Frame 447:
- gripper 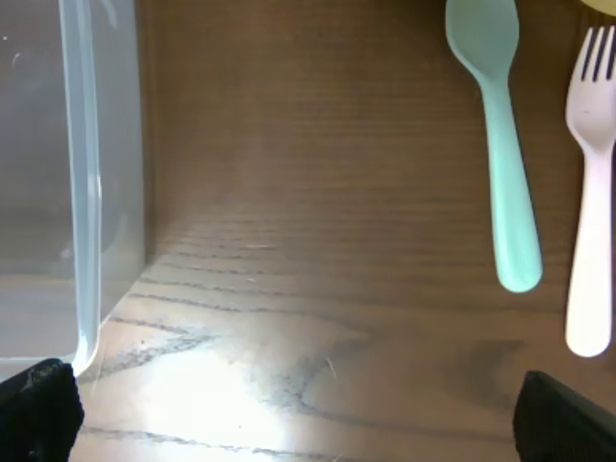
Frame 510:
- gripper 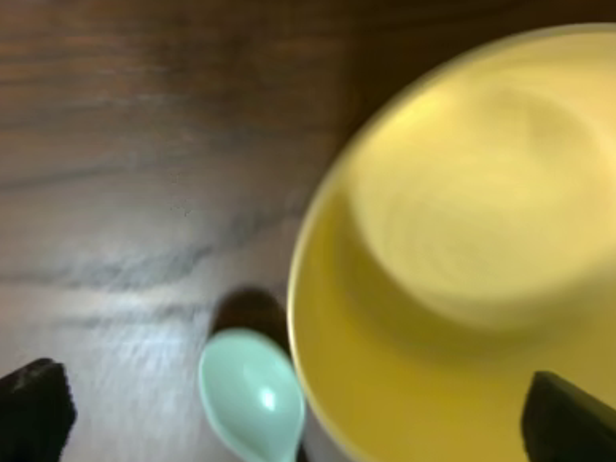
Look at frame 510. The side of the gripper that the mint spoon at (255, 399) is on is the left.
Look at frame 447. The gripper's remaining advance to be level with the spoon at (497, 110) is 174 millimetres.
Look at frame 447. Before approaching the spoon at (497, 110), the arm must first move 98 millimetres to the right and 16 millimetres up.
